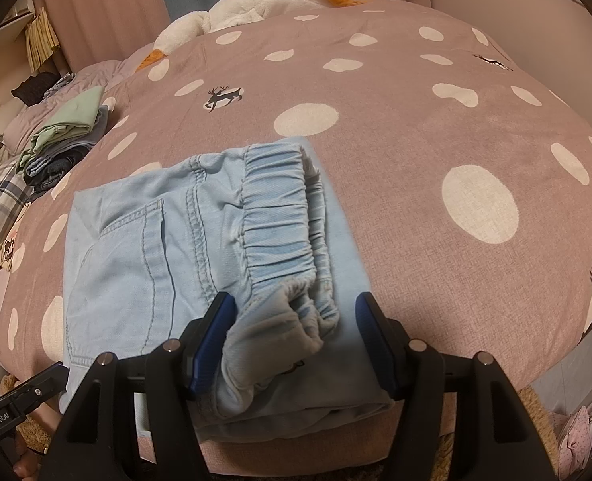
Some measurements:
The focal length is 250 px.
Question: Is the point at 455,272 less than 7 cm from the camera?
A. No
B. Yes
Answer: A.

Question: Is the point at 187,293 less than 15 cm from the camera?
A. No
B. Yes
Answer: B.

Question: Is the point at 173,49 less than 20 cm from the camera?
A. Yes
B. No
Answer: B.

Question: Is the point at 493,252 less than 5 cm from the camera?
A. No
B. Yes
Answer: A.

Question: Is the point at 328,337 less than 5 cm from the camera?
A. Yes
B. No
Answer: B.

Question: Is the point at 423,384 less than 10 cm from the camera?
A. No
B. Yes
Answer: B.

